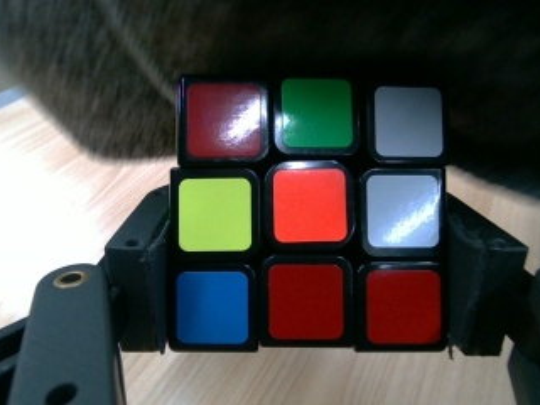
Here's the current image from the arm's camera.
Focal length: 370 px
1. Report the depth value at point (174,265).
8.4 centimetres or so.
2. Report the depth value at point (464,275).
7.7 centimetres or so.
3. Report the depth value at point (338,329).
8.3 centimetres or so.
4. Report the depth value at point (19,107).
42.9 centimetres or so.
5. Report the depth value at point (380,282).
8.3 centimetres or so.
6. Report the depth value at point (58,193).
28.8 centimetres or so.
